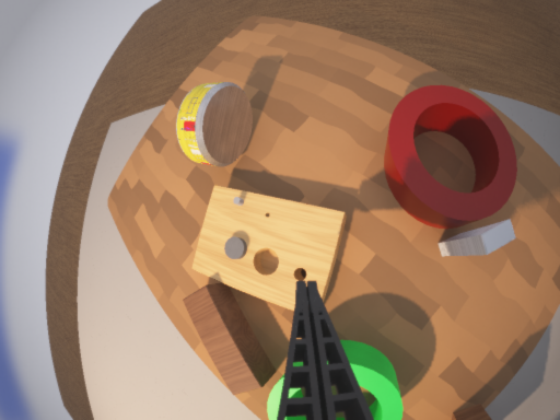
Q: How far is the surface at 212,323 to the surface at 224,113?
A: Approx. 191 mm
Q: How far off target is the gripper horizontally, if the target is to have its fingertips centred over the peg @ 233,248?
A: Approx. 77 mm
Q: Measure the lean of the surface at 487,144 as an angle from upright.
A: Approx. 0 degrees
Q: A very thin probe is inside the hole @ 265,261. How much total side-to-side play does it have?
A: Approx. 23 mm
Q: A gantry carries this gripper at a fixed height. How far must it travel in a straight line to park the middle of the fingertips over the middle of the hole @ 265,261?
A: Approx. 48 mm
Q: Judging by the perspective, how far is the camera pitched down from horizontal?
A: Approx. 67 degrees
